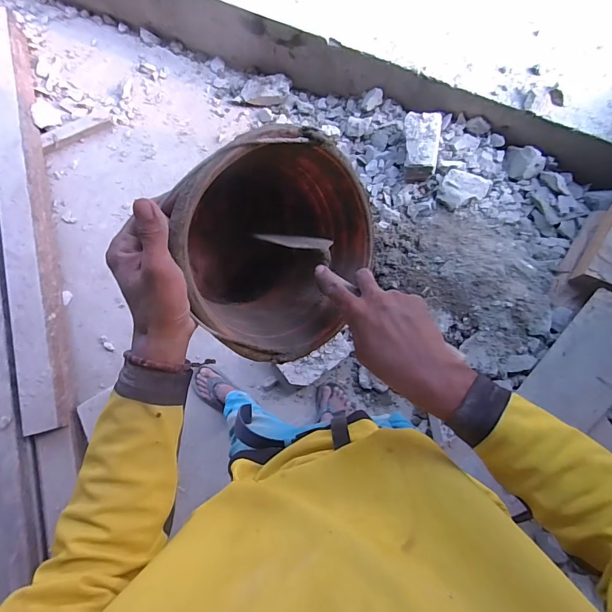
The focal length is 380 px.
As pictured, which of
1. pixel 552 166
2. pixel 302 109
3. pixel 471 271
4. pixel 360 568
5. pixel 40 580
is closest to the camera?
pixel 360 568

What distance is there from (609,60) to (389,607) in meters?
1.75

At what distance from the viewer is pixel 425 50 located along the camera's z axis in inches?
50.92

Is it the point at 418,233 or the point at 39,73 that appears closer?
the point at 418,233

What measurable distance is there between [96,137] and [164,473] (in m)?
1.68

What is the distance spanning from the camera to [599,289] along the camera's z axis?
43.41 inches

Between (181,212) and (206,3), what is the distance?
1563 mm

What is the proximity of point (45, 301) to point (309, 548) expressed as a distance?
4.525 feet

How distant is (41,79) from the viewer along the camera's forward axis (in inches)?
64.78

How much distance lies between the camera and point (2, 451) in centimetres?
120.5

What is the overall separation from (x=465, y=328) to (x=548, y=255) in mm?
400

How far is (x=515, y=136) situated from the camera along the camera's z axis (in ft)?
4.40

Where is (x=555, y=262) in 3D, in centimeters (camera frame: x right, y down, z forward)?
(83.0, -14.4, 125.7)

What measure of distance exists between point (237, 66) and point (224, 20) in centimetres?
18.2

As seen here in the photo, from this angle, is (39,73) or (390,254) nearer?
(390,254)

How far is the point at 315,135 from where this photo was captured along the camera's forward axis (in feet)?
1.24

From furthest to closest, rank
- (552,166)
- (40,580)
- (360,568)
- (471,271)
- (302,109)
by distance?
1. (302,109)
2. (552,166)
3. (471,271)
4. (40,580)
5. (360,568)

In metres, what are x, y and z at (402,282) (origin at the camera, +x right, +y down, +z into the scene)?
(0.328, -0.081, 1.288)

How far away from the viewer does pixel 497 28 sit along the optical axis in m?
1.30

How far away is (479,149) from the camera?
1.37 m

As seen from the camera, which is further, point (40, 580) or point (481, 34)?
point (481, 34)

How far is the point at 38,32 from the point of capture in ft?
5.62

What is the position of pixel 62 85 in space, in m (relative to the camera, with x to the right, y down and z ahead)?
(-1.054, -0.951, 1.630)
